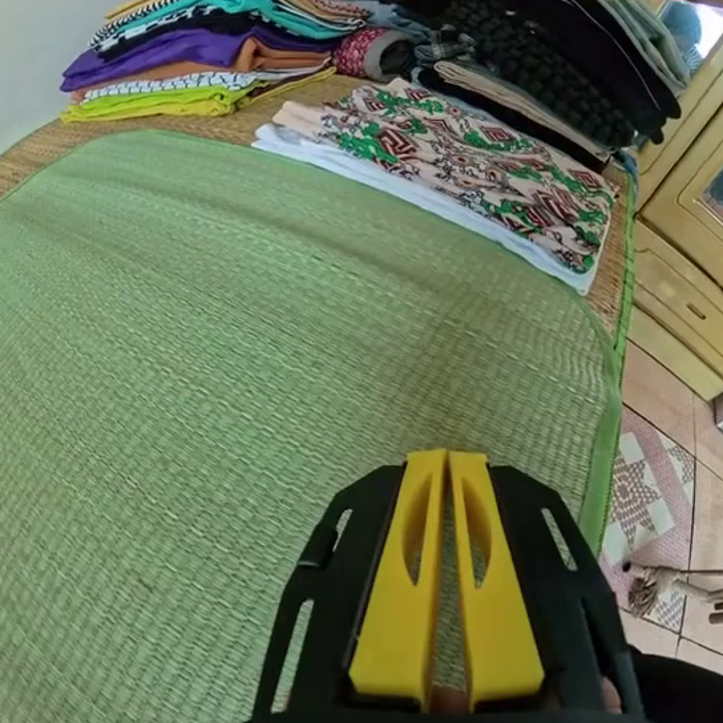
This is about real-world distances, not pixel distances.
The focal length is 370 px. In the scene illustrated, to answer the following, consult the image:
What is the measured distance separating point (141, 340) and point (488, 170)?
0.342 metres

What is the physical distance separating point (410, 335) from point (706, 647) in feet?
3.943

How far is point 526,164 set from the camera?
15.54 inches

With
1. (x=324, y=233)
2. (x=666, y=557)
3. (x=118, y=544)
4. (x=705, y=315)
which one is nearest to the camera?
(x=118, y=544)

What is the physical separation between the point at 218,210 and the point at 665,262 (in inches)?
48.73

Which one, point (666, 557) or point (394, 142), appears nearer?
point (394, 142)

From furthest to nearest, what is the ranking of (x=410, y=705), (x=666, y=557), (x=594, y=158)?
(x=666, y=557)
(x=594, y=158)
(x=410, y=705)

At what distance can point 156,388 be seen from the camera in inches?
6.78

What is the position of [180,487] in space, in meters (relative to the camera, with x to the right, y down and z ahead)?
(-0.077, 0.046, 0.143)

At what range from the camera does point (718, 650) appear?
493mm

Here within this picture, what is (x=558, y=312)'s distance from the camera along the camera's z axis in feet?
0.823

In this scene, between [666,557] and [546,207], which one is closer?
[546,207]

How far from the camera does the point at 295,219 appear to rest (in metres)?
0.283

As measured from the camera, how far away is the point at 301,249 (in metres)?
0.258

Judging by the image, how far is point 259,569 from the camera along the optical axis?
4.82 inches

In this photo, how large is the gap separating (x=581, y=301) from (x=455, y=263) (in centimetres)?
10.4

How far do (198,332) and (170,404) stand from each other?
45mm

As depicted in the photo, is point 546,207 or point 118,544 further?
point 546,207

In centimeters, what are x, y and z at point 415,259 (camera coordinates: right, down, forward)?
(3.5, -7.2, 26.5)

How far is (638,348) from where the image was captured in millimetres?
1134

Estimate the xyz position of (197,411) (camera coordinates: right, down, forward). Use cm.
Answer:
(-7.5, 1.9, 16.6)

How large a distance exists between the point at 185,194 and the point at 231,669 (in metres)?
0.339

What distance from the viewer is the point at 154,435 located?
0.157 m
